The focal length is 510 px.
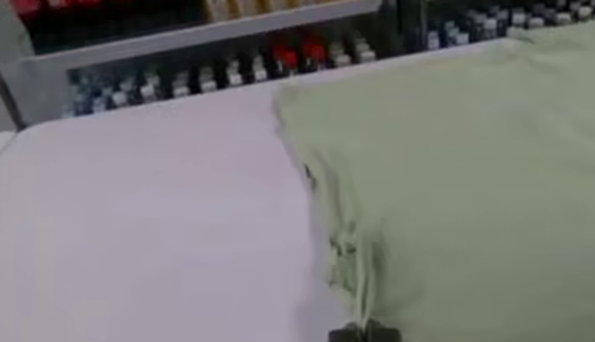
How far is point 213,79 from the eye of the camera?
4.735 feet

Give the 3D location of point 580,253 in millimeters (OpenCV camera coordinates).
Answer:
(181, 52, 307)

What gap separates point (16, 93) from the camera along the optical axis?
1256 millimetres

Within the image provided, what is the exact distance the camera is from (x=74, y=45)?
1.283 metres

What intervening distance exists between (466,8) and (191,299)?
1448 millimetres

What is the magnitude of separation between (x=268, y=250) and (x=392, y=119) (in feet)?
0.648

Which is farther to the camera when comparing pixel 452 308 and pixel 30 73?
pixel 30 73

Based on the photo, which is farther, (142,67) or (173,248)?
(142,67)

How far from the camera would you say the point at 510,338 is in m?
0.269

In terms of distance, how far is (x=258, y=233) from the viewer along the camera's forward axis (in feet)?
1.302

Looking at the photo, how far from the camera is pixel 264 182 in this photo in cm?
46.0

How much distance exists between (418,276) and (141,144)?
1.184 feet

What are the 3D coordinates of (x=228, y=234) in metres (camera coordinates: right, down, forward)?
(-0.053, 0.051, 0.401)

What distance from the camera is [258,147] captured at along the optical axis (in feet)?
1.692

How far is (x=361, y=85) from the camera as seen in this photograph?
1.861ft

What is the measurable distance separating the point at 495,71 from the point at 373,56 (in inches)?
33.69

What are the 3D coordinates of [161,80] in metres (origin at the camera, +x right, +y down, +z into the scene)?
(-0.376, -0.247, 1.462)

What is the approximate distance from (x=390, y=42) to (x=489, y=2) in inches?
18.21

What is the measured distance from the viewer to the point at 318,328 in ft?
1.008

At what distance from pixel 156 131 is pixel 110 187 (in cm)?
10.9

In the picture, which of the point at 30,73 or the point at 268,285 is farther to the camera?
the point at 30,73

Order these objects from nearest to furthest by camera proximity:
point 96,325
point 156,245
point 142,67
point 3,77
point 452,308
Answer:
point 452,308
point 96,325
point 156,245
point 3,77
point 142,67

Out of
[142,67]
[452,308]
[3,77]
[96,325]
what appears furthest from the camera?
[142,67]
